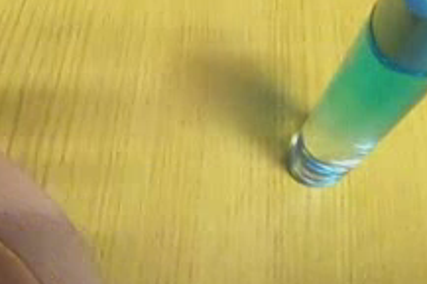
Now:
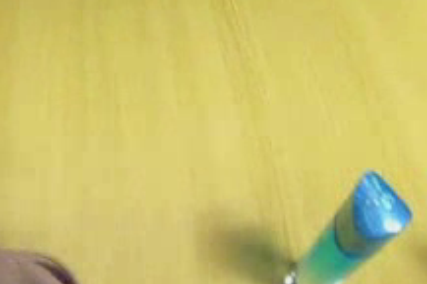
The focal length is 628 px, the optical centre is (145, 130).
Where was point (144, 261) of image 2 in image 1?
[86, 90]
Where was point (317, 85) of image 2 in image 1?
out of view
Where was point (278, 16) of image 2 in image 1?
out of view
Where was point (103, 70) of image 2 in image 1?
out of view
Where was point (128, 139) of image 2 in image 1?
out of view
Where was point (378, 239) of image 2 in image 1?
out of view
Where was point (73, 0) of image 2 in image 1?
out of view
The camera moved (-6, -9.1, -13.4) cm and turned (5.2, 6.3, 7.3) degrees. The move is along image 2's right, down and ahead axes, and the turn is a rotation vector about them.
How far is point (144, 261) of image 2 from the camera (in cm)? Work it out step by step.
In image 1: (86, 90)
Lens distortion: too large to triangulate
Depth ≈ 42.2 cm
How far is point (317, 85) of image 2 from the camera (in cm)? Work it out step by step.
In image 1: out of view, so can't triangulate
Depth ≈ 55.0 cm
